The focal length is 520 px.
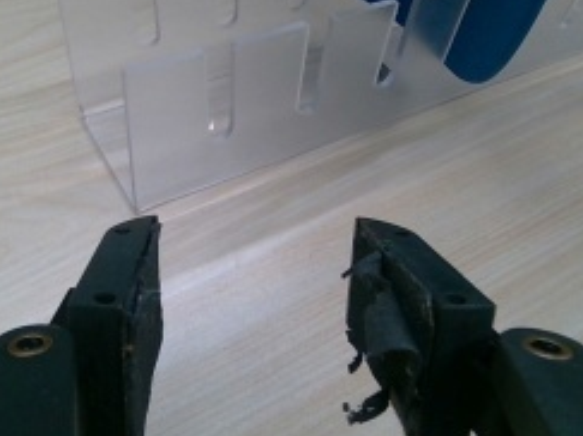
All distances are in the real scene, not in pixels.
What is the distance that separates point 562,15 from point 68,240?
0.253 m

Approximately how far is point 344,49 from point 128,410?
0.522 feet

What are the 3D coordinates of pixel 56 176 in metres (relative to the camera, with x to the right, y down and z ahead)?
(-0.097, -0.018, 0.205)

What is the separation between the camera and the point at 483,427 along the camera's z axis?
80 mm

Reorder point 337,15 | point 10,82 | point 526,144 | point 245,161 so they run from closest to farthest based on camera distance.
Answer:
1. point 337,15
2. point 245,161
3. point 10,82
4. point 526,144

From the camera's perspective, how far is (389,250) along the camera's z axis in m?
0.097

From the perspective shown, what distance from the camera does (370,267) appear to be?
0.100 m

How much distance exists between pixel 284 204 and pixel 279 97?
45mm

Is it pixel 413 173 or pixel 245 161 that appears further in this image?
pixel 413 173

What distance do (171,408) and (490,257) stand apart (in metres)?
0.136

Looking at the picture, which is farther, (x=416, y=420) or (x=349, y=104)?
(x=349, y=104)

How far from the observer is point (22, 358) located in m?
0.063

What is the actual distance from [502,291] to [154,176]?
137 millimetres

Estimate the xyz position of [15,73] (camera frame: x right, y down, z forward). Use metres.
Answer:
(-0.135, -0.072, 0.240)

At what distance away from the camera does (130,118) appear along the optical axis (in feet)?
0.524

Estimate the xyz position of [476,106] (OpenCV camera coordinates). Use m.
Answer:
(0.090, -0.055, 0.277)

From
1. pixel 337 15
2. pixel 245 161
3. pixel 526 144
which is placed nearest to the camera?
pixel 337 15

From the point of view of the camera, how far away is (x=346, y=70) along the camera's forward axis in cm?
20.6

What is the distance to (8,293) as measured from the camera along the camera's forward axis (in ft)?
0.556

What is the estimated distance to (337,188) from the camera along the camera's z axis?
0.743 ft

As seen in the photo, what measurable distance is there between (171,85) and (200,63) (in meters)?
0.011

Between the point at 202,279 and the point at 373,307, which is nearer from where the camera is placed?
the point at 373,307

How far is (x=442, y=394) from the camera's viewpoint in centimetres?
8.1
